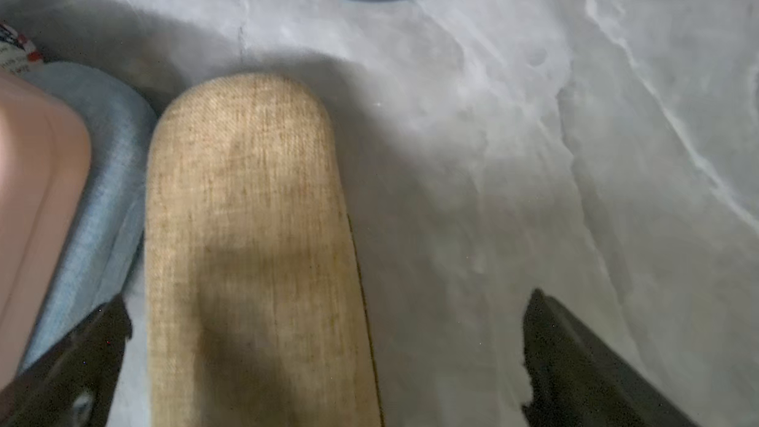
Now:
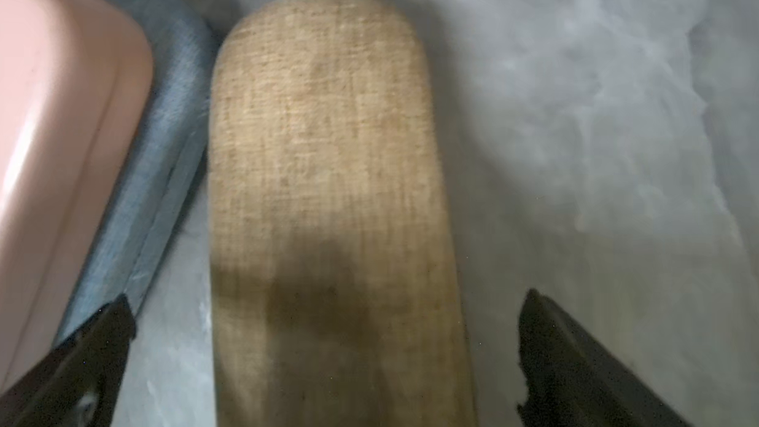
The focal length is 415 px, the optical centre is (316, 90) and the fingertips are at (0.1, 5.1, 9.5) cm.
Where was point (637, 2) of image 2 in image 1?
[515, 70]
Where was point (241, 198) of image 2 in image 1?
[171, 265]
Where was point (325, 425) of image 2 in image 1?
out of view
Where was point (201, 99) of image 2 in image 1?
[139, 173]
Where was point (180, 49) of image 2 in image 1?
[119, 130]
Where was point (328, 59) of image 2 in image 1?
[244, 137]
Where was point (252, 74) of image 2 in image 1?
[180, 152]
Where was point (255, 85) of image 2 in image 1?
[183, 162]
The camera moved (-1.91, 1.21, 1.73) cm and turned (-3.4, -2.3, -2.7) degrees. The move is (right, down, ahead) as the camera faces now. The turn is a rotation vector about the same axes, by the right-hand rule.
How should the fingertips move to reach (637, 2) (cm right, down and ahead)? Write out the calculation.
Same point in image 1: (515, 70)
Lens distortion: small
Without the rotation = (515, 70) rotated by (3.4, 2.3, 2.7) degrees = (538, 55)
Disparity in x = 538 - 637 = -99 px
Pixels from centre = 538 - 316 = 222 px
Depth = (focal length · move right - pixels from centre · move ahead) / disparity = (415 · (-1.91) - 222 · 1.73) / (-99) = (-792.65 - 384.06) / (-99) = -1176.71 / (-99) = 11.9 cm
Right of the camera = (x - centre x) · depth / focal length = (637 - 316) · 11.9 / 415 = 9.2 cm
Down from the camera = (y - centre y) · depth / focal length = (2 - 90) · 11.9 / 415 = -2.5 cm
Offset = (right, down, depth) - fingertips = (9.2, -2.5, 11.9) - (0.1, 5.1, 9.5) = (9.1, -7.6, 2.4) cm
Between the fingers? no
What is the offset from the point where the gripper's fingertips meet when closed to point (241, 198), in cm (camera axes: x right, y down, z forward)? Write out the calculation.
Same point in image 1: (171, 265)
Lens distortion: small
Without the rotation = (171, 265) rotated by (3.4, 2.3, 2.7) degrees = (185, 228)
Disparity in x = 185 - 241 = -56 px
Pixels from centre = 185 - 316 = -131 px
Depth = (focal length · move right - pixels from centre · move ahead) / disparity = (415 · (-1.91) - (-131) · 1.73) / (-56) = (-792.65 - (-226.63)) / (-56) = -566.02 / (-56) = 10.1 cm
Right of the camera = (x - centre x) · depth / focal length = (241 - 316) · 10.1 / 415 = -1.8 cm
Down from the camera = (y - centre y) · depth / focal length = (198 - 90) · 10.1 / 415 = 2.6 cm
Offset = (right, down, depth) - fingertips = (-1.8, 2.6, 10.1) - (0.1, 5.1, 9.5) = (-1.9, -2.5, 0.6) cm
Between the fingers? no
